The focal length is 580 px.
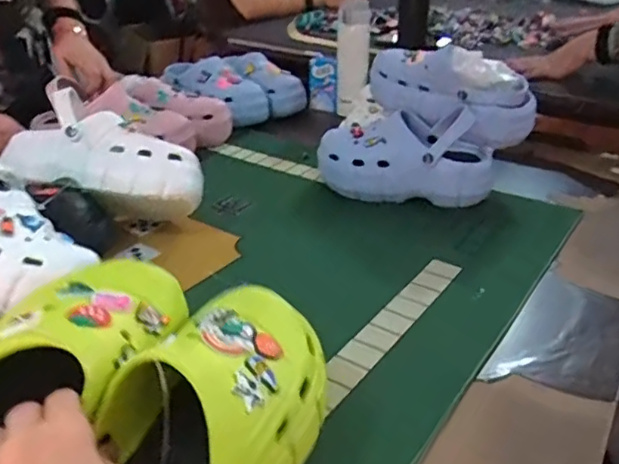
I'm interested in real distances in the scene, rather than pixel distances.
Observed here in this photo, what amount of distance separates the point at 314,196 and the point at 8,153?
0.43 meters

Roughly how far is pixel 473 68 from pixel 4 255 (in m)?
0.67

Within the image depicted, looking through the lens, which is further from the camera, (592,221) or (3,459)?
(592,221)

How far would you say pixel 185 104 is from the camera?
1.07 meters

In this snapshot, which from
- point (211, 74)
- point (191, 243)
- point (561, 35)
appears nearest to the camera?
point (191, 243)

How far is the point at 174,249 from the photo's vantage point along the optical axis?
0.80 metres

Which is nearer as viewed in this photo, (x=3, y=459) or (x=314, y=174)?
(x=3, y=459)

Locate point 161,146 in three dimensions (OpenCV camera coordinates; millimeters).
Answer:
(-196, -113, 784)

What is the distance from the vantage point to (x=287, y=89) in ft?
4.32

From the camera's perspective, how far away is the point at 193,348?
0.38 m

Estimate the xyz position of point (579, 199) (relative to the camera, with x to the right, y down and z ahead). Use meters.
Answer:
(0.461, -0.056, 0.961)

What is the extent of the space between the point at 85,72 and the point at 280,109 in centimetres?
38.2

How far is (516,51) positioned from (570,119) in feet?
1.58

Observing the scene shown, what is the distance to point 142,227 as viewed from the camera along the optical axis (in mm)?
850

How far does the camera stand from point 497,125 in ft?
2.97

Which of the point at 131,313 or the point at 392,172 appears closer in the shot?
the point at 131,313

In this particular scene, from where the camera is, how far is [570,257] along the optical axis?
1071 mm

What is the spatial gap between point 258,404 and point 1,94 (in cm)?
90.5

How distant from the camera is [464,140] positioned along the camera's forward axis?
0.93 meters

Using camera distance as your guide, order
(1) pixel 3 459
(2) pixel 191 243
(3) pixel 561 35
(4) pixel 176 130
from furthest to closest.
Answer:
(3) pixel 561 35
(4) pixel 176 130
(2) pixel 191 243
(1) pixel 3 459

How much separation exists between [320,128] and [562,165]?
519mm

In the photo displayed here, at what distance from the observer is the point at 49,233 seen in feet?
2.06

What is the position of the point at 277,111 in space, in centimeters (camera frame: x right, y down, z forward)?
(-6.9, -25.8, 124.8)
